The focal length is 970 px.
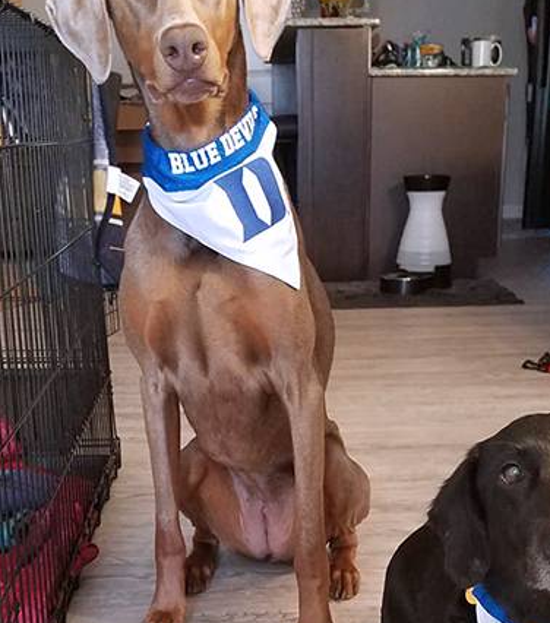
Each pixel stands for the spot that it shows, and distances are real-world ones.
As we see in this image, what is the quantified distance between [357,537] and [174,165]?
2.96ft

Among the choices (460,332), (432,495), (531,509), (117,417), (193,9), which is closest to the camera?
(531,509)

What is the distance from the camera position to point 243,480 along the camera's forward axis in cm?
183

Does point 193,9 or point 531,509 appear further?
point 193,9

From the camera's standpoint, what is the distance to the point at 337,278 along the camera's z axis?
5.26 meters

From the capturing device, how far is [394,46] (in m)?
6.05

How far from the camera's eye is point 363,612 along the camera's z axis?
1733mm

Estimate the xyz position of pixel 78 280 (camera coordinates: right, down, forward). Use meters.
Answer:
(-0.43, -0.07, 2.17)

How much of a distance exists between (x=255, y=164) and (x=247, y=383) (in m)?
0.36

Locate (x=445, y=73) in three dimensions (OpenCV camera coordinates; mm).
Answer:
(900, -1241, 5213)

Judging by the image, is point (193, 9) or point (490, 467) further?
point (193, 9)

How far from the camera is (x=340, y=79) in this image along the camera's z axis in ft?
16.7

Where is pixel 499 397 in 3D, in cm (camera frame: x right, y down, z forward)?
(71, 27, 302)

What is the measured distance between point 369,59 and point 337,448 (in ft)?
12.0

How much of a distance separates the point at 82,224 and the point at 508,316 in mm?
2520

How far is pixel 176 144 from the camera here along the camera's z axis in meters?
1.63

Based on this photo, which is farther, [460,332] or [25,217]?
[460,332]

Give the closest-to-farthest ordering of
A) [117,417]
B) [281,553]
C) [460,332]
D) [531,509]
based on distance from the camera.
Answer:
[531,509], [281,553], [117,417], [460,332]

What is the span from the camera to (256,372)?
1.63 m

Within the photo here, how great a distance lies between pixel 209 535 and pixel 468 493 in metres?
0.90

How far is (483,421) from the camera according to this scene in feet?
9.08

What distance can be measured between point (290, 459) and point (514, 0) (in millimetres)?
7302

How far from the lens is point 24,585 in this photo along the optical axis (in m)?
1.53
